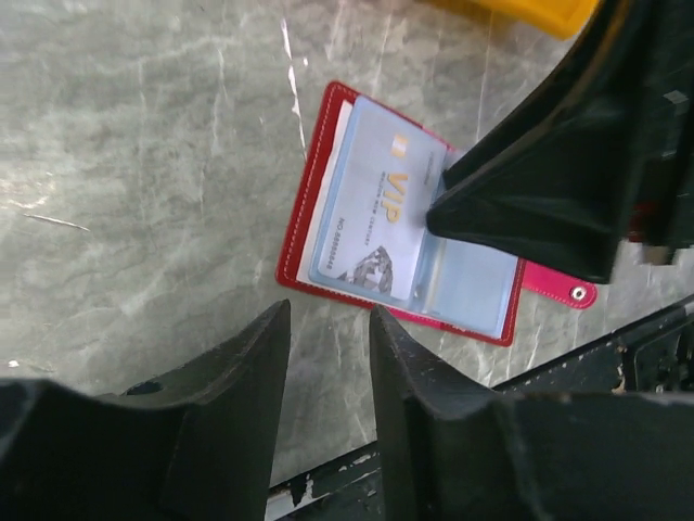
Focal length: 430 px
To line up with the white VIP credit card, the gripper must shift right.
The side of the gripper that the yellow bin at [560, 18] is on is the right.
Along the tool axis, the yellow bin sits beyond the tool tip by 7.6 in.
